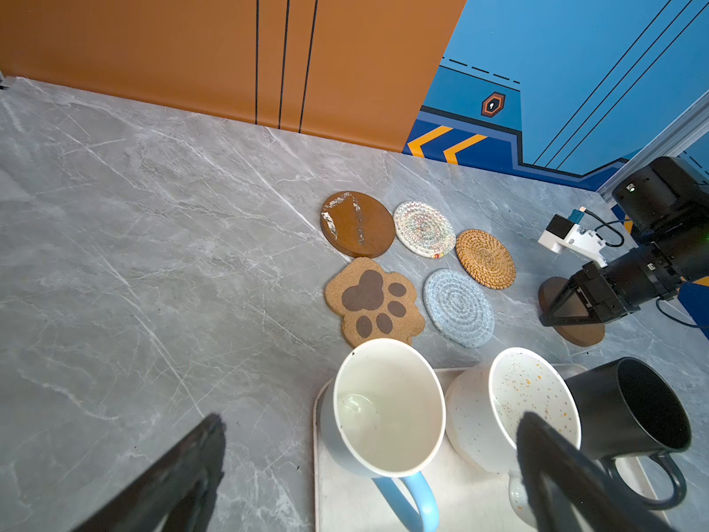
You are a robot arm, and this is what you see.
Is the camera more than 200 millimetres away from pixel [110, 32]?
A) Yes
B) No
A)

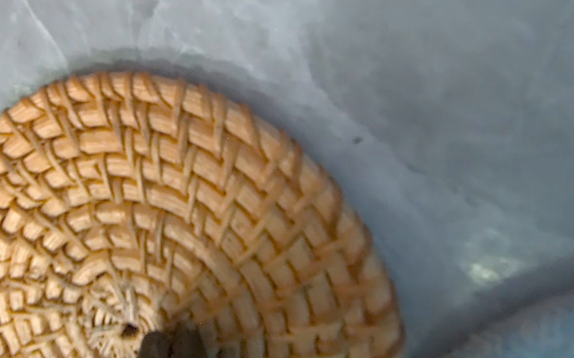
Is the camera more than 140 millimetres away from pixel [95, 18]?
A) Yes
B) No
B)

